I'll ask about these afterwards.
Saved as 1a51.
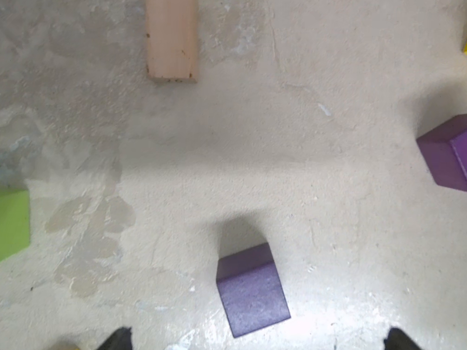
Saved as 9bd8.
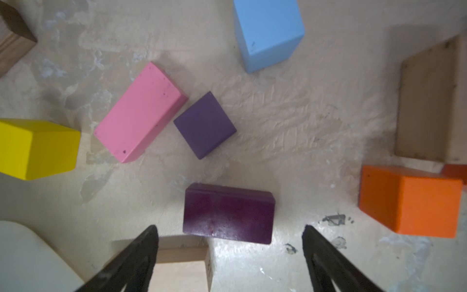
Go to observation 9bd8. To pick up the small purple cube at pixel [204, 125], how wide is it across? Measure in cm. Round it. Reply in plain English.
About 3 cm across.
